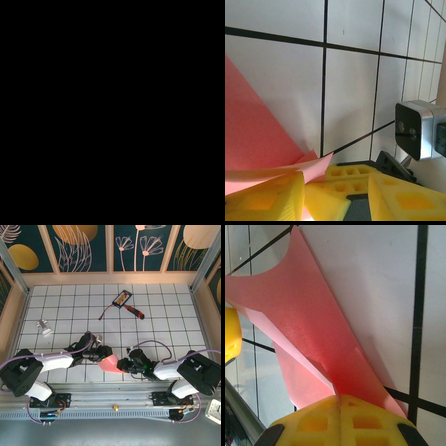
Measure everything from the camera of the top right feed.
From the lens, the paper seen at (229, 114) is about 108 mm away.
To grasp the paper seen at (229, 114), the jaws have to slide left.
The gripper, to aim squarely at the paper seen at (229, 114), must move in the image up.
